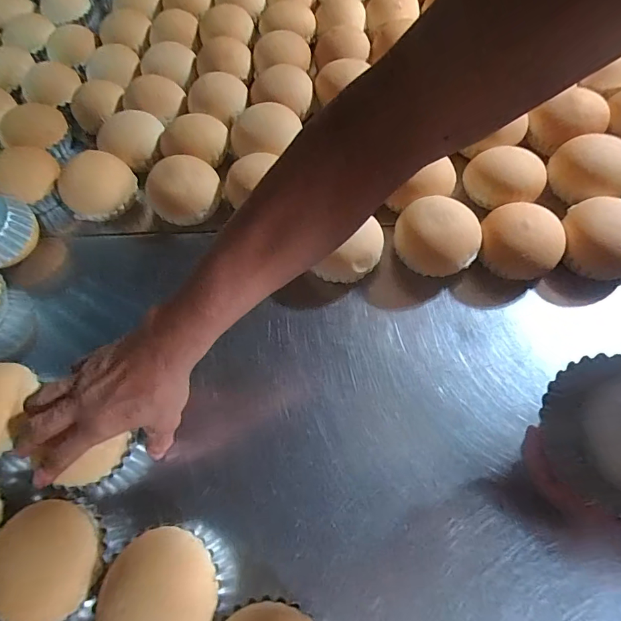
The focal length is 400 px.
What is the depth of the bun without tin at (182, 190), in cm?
52.5
